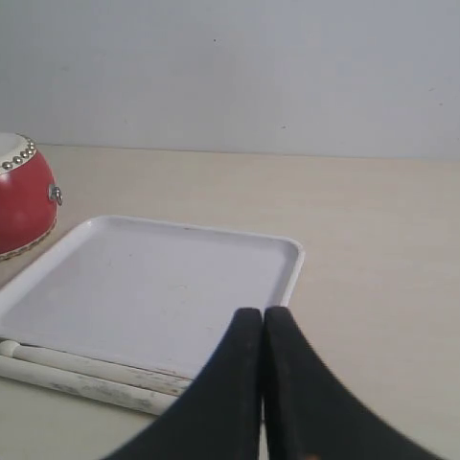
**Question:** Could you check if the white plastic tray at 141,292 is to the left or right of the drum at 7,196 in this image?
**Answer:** right

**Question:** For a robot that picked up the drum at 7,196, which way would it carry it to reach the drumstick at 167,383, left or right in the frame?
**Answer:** right

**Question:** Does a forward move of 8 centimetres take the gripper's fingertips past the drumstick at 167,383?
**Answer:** no

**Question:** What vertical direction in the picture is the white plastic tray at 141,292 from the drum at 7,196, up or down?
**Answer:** down

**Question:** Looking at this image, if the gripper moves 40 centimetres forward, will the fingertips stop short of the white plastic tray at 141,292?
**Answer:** no

